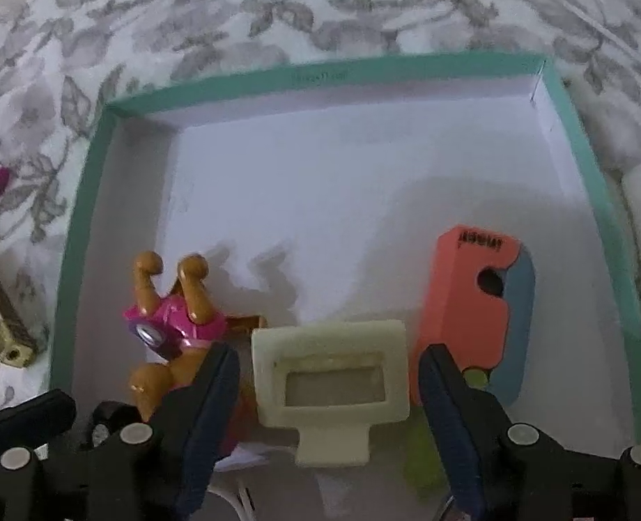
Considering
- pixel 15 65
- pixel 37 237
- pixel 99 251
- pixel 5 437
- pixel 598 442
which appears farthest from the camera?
pixel 15 65

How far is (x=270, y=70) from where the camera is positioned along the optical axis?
0.186 metres

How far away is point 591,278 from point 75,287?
224 mm

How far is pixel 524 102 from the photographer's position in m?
0.196

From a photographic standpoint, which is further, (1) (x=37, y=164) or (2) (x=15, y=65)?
(2) (x=15, y=65)

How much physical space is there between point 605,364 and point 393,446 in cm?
9.5

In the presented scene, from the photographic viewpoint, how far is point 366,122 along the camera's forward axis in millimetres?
201

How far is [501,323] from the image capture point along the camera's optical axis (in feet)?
0.463

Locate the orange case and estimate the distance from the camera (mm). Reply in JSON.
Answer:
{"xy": [471, 306], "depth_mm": 144}

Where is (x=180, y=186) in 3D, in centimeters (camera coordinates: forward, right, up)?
(20.1, -6.9, 3.6)

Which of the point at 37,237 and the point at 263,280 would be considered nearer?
the point at 263,280

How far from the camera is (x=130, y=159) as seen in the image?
210 millimetres

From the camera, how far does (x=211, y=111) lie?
20.5 centimetres

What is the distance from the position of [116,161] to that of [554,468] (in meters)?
0.221

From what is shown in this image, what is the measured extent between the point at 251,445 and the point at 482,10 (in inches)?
10.89

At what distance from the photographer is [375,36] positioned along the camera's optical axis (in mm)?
226

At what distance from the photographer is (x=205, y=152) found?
206mm

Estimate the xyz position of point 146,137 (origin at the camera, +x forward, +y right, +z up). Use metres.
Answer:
(0.214, -0.095, 0.066)
